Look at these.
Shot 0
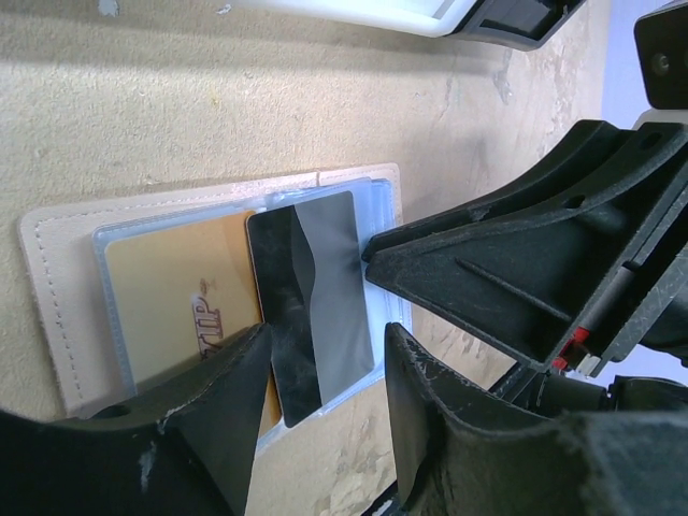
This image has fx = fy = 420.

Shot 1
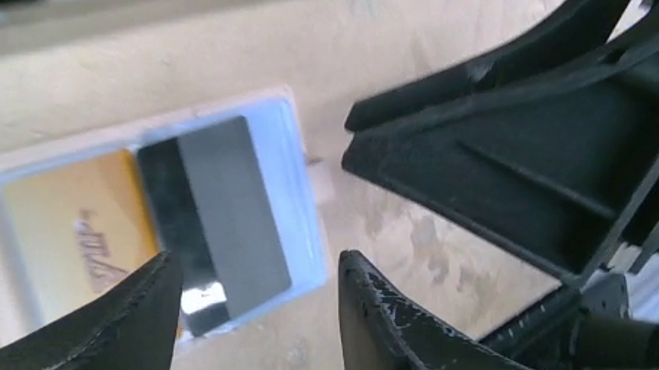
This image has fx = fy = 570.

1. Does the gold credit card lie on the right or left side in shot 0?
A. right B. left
B
